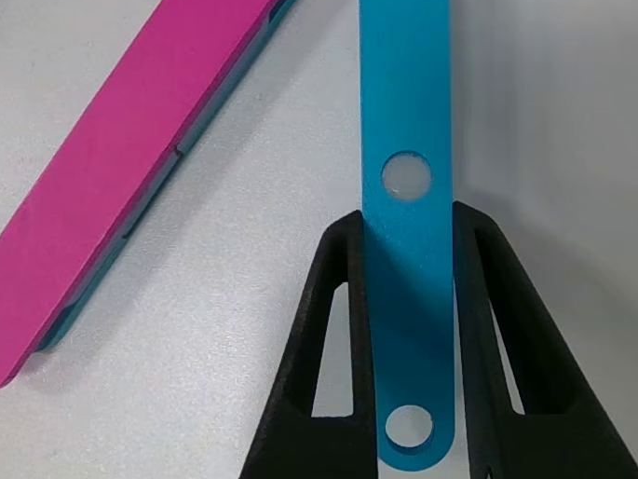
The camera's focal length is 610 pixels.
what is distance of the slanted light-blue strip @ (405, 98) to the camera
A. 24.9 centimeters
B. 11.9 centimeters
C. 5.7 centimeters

B

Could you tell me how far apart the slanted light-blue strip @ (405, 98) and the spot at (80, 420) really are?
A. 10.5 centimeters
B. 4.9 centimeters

A

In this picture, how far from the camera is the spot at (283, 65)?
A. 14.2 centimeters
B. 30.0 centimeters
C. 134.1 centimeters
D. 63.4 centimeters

A

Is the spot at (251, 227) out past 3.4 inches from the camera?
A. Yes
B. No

A

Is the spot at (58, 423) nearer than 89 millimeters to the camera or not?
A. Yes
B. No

B

